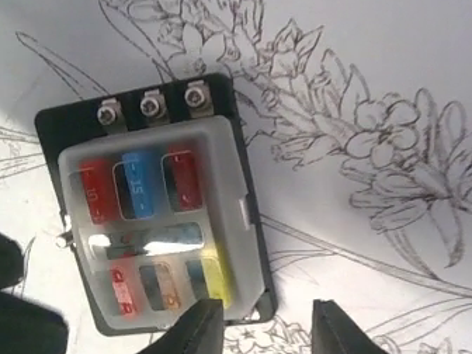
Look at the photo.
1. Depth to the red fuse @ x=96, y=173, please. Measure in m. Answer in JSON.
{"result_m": 0.161}
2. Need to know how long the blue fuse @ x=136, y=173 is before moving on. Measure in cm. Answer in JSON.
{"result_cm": 1.9}
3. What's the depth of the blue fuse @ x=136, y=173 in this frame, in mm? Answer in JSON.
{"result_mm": 157}
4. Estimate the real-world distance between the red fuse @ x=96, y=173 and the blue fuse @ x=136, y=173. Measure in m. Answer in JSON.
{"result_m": 0.013}
